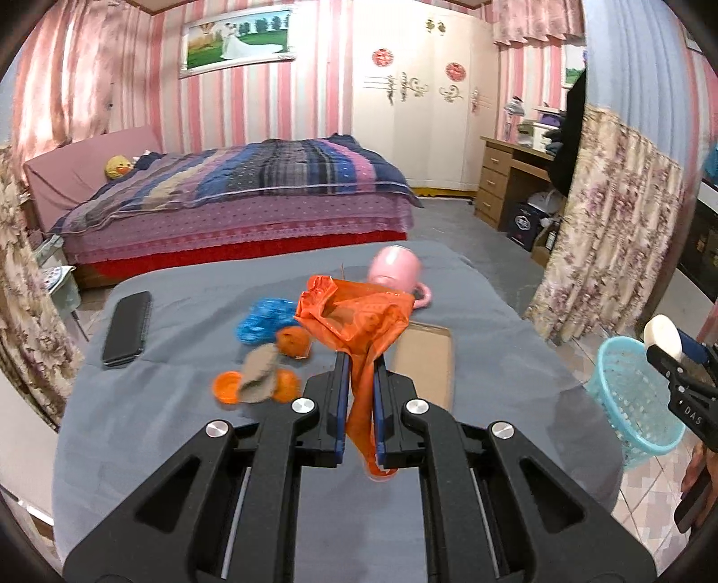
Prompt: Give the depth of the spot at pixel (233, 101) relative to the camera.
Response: Maybe 2.29 m.

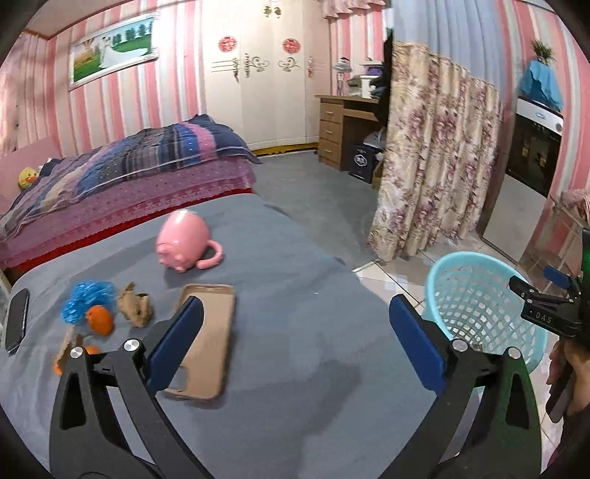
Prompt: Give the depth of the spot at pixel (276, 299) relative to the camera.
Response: Maybe 0.27 m.

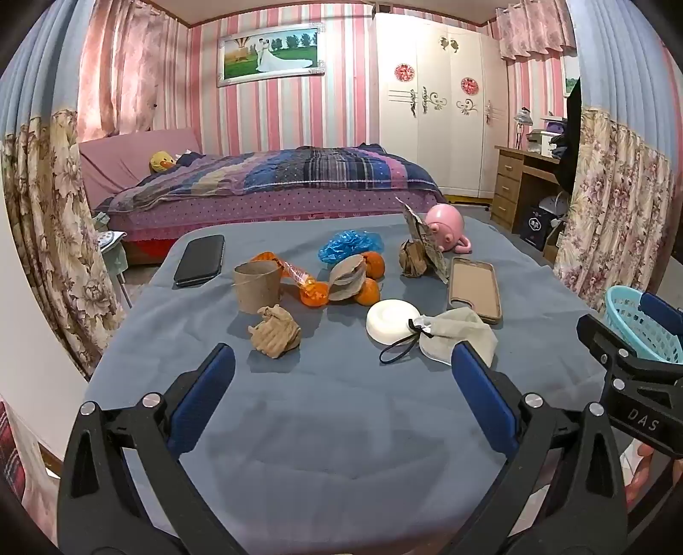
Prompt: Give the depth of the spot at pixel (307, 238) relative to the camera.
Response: Maybe 0.46 m.

